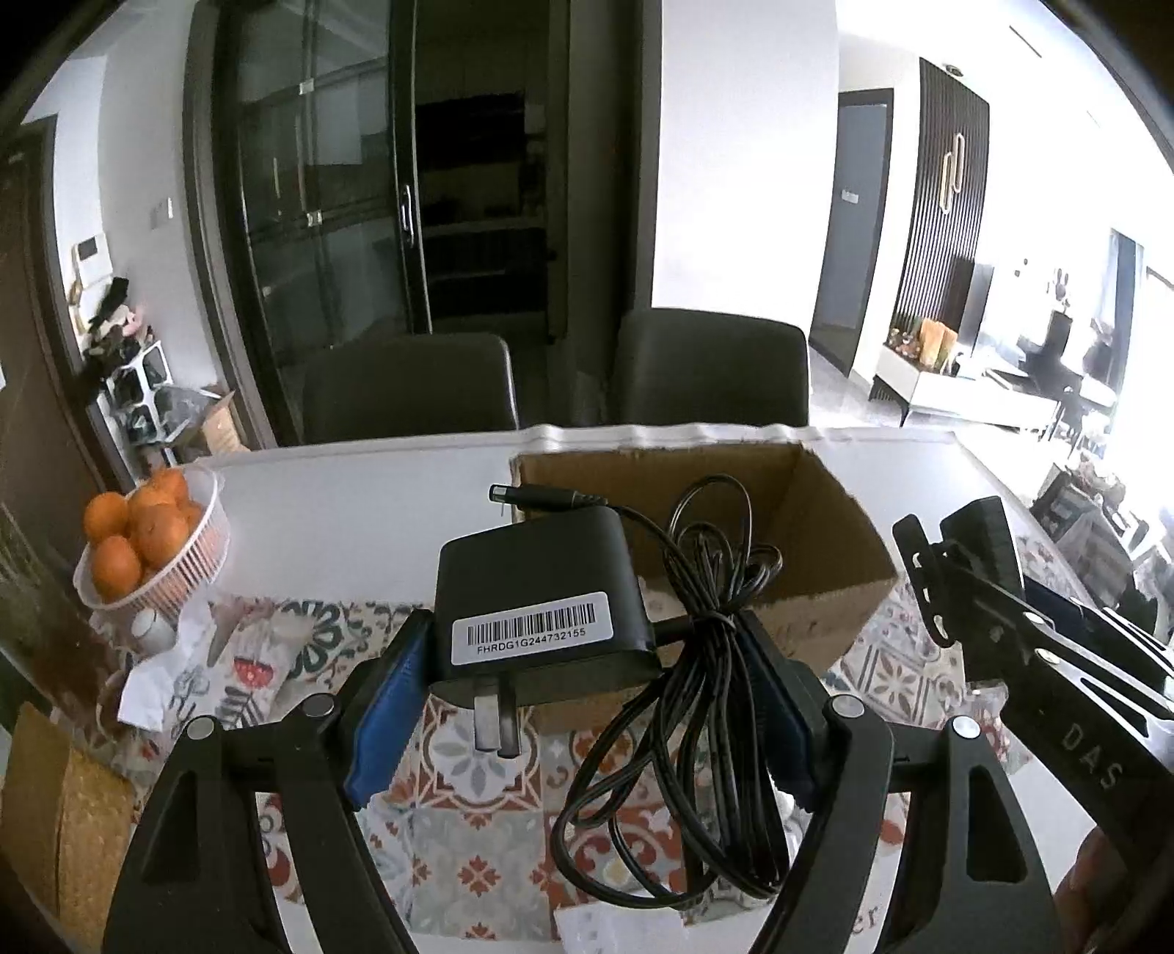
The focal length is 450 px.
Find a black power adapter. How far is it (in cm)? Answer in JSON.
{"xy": [540, 607], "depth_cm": 9.8}
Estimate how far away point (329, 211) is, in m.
1.094
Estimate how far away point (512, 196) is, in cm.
228.3
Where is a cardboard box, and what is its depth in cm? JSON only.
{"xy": [837, 574], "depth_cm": 29.8}
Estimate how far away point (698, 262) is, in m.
1.231
